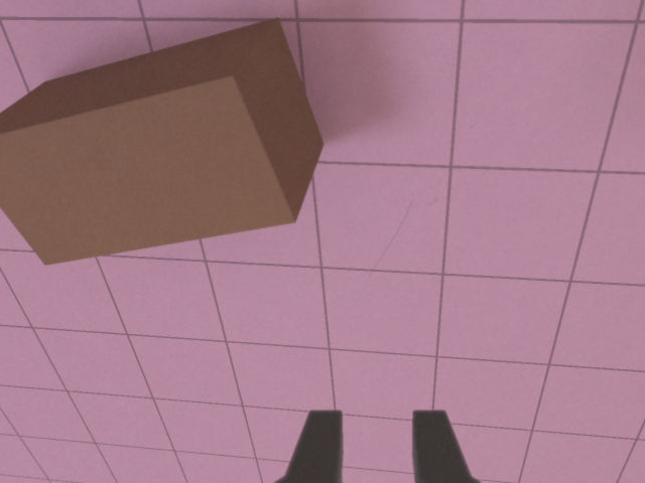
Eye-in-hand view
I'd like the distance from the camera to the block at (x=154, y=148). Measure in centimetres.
Seen from the camera, the block at (x=154, y=148) lies at a depth of 14.6 centimetres.
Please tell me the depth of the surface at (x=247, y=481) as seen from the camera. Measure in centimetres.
The z-distance from the camera to the surface at (x=247, y=481) is 32.9 centimetres.
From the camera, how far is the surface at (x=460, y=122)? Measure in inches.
The estimated depth of the surface at (x=460, y=122) from the camera is 6.8 inches.
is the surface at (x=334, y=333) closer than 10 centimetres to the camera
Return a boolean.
false
